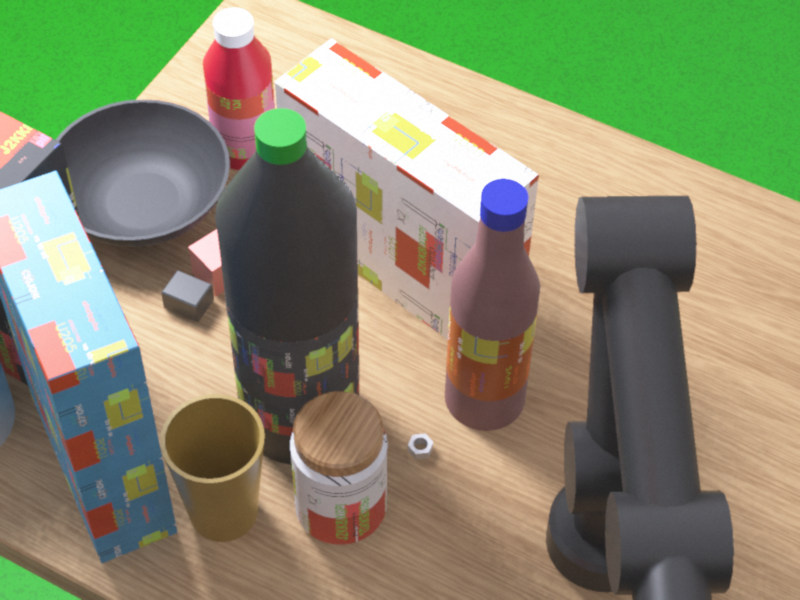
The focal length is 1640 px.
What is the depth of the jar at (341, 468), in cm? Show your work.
Actual size ≈ 6.2 cm
Edges: (292, 468), (386, 468)
Size in the image = 386 − 292 = 94 px
Distance = focal length × actual size ÷ size in the image = 1640 × 6.2 ÷ 94 = 108.2 cm
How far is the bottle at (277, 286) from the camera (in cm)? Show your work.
Actual size ≈ 8.5 cm
Edges: (225, 293), (357, 277)
Size in the image = √((357 − 225)² + (293 − 277)²) = 133 px
Distance = focal length × actual size ÷ size in the image = 1640 × 8.5 ÷ 133 = 104.8 cm
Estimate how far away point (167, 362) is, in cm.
123.0
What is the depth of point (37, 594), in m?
2.013
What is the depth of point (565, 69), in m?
2.553
